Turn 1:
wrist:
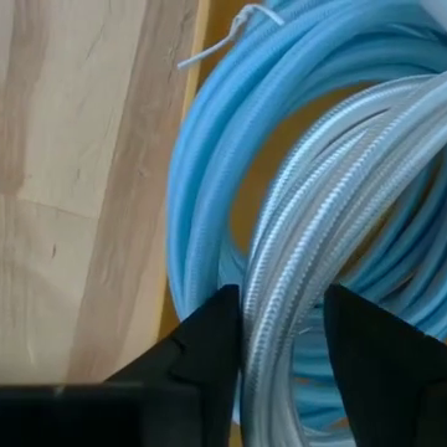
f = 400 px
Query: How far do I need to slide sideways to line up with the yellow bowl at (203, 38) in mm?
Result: left: 26 mm
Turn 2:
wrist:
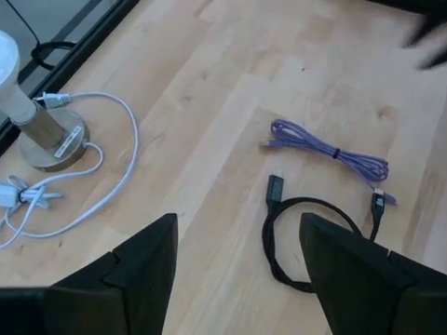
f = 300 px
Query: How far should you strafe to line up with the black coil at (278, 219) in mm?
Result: right: 73 mm
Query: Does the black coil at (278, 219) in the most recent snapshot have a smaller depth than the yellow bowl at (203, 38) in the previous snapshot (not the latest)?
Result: no
